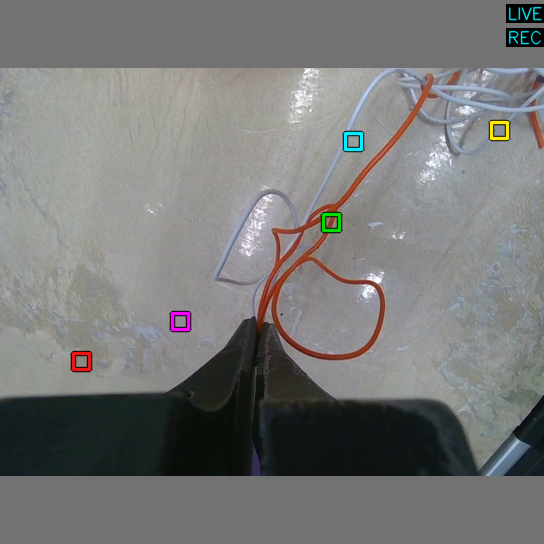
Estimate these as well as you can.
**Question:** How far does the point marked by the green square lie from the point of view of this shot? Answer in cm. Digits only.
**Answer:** 19.3

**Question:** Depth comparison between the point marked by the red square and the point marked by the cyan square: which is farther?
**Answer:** point marked by the red square

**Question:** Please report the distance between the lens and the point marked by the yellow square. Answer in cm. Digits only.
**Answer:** 15.9

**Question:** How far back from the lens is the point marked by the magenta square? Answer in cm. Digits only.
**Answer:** 23.2

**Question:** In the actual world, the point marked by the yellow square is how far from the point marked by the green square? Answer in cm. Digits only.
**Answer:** 9.2

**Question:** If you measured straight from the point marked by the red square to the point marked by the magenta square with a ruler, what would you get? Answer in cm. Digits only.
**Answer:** 9.7

